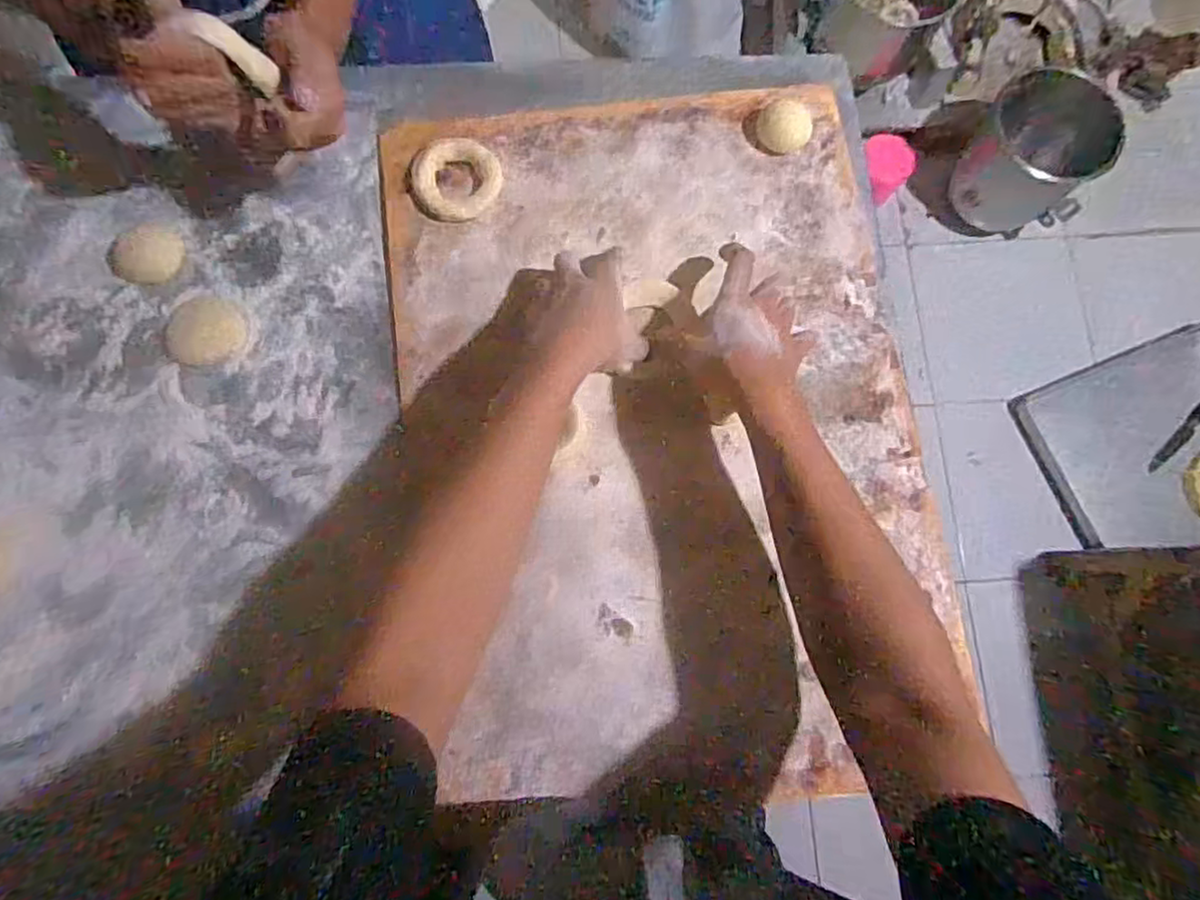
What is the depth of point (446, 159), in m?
0.591
